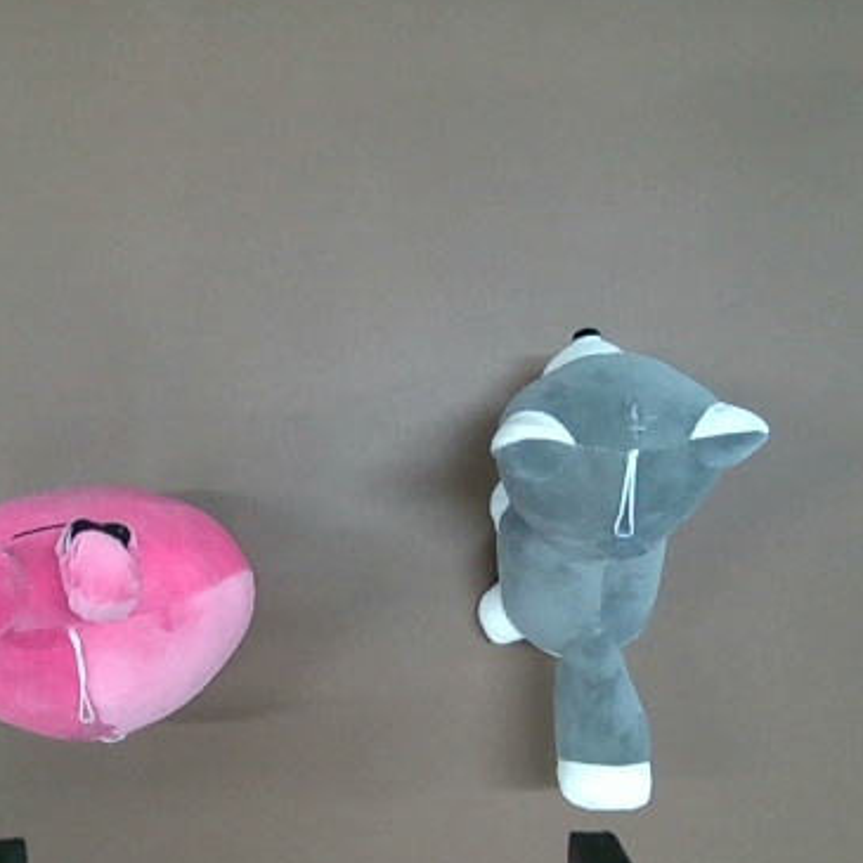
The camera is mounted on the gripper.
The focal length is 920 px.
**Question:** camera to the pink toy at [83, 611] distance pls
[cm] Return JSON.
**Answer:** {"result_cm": 43.5}

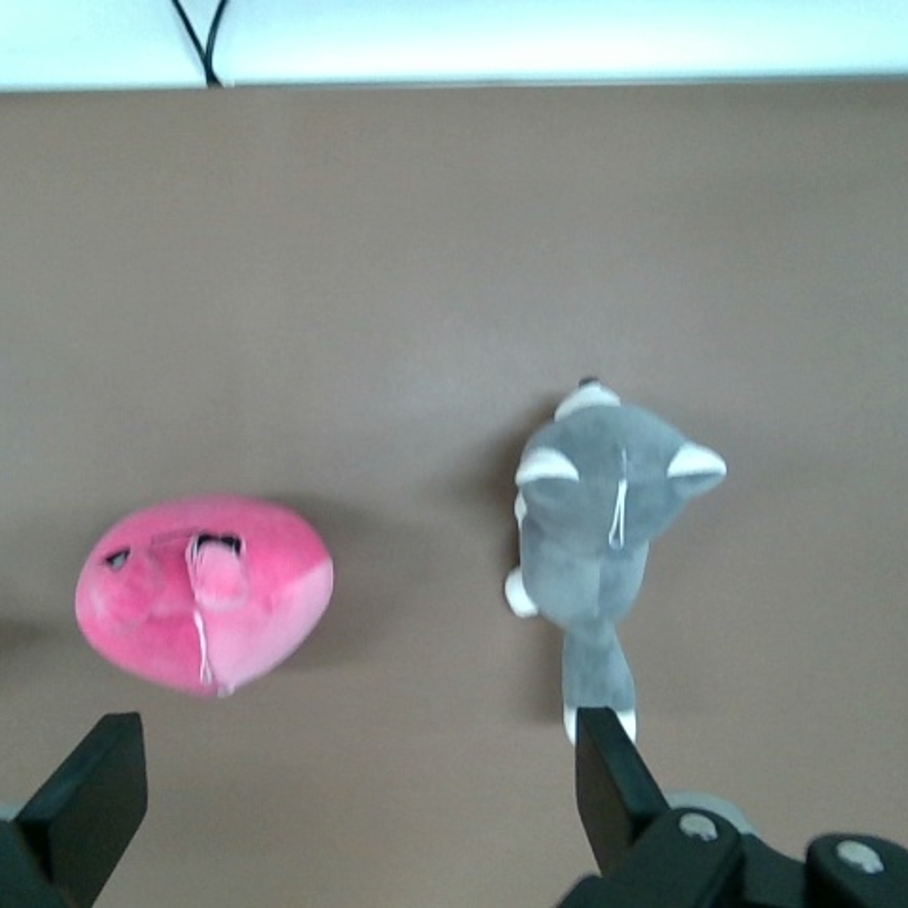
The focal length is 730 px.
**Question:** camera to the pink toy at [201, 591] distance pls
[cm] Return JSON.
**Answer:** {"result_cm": 45.3}

